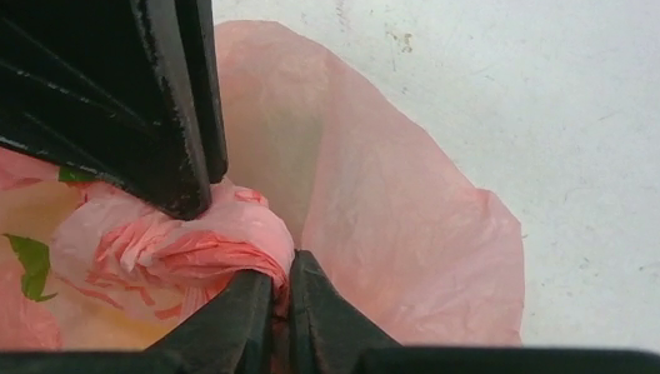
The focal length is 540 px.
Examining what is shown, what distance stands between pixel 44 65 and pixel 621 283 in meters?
0.320

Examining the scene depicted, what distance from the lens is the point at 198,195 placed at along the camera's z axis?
0.499 feet

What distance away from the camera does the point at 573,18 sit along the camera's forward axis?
39.7 centimetres

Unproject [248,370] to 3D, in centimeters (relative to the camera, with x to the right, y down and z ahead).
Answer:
(-1.2, 2.6, 7.7)

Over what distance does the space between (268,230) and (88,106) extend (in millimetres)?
53

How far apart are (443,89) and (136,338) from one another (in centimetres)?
25.9

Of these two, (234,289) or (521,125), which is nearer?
(234,289)

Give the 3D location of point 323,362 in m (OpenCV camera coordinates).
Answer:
(-0.001, 0.023, 0.072)

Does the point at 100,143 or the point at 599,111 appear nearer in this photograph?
the point at 100,143

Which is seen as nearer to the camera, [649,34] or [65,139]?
[65,139]

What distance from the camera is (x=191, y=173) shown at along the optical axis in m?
0.146

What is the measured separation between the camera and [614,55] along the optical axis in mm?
389

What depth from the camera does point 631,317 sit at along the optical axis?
1.035 feet

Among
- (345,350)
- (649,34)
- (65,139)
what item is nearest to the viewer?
(345,350)

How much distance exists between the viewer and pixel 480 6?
1.280 ft

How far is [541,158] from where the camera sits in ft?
1.143

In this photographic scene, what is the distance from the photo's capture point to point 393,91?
0.352 meters

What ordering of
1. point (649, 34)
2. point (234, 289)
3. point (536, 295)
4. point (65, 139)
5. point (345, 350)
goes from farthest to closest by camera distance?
point (649, 34)
point (536, 295)
point (65, 139)
point (234, 289)
point (345, 350)

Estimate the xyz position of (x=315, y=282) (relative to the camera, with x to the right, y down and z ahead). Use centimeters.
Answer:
(-0.3, 2.0, 11.6)

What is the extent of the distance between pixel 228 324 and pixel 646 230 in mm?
324

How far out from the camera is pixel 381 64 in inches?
14.13

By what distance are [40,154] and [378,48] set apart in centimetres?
26.8

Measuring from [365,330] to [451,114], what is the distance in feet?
0.919
